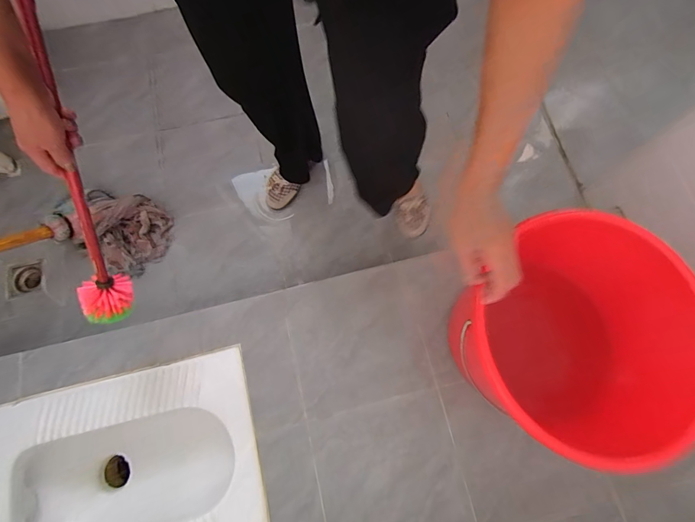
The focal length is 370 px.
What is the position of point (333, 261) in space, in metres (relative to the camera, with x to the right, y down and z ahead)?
(-0.039, -0.001, 1.045)

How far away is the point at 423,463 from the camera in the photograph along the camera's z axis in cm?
80.1

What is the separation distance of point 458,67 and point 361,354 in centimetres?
93.9

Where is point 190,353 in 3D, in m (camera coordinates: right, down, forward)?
(-0.370, 0.217, 0.886)

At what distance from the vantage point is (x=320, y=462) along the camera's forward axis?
2.667ft

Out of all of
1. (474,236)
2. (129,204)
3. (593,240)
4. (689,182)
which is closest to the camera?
(474,236)

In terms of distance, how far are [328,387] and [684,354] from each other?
65.4cm

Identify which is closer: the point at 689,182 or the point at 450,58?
the point at 689,182

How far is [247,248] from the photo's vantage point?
1.102m

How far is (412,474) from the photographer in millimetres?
796

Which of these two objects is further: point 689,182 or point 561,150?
point 561,150

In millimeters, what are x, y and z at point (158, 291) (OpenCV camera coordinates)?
(-532, 84, 1055)

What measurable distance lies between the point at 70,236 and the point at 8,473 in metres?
0.548

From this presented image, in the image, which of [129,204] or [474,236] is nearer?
[474,236]

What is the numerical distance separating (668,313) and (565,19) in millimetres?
542

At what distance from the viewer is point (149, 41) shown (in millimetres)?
1122

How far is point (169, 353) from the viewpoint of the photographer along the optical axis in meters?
0.891

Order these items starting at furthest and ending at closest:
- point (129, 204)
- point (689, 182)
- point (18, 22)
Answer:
point (129, 204) → point (689, 182) → point (18, 22)

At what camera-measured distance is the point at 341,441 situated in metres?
0.821

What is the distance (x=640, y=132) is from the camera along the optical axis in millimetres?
1186

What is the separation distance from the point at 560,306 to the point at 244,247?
84.3 cm

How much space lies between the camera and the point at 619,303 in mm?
662

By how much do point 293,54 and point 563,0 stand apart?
1.817 feet
